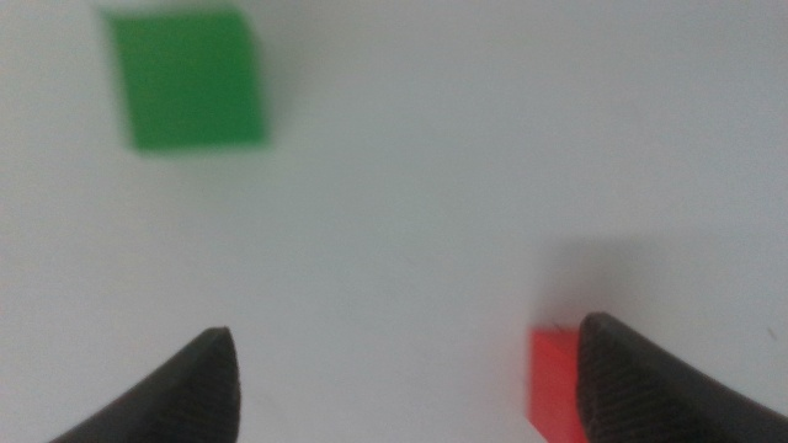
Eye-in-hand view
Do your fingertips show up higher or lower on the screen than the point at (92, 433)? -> higher
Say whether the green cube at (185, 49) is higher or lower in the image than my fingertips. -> higher
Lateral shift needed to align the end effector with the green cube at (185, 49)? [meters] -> left: 0.085 meters
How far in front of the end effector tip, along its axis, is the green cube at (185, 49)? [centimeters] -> about 12.6 centimeters
